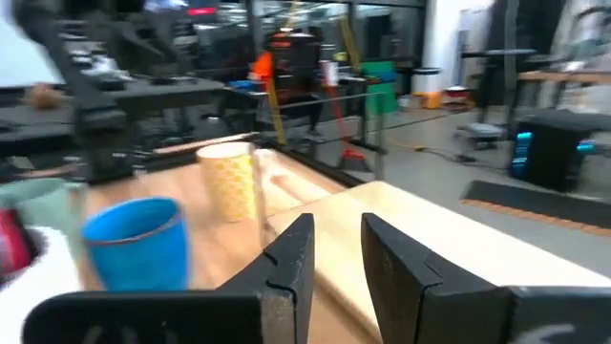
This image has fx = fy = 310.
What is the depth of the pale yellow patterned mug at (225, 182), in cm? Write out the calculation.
Physical size ~ 6.9 cm
Endpoints: (207, 186), (254, 178)
Size in pixels = sqrt((254 - 207)**2 + (186 - 178)**2) = 48 px
Depth = focal length * physical size / size in pixels = 310 * 6.9 / 48 = 44.6 cm
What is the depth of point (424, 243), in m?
0.33
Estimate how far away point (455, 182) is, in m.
2.55
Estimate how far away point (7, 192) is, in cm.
38.6
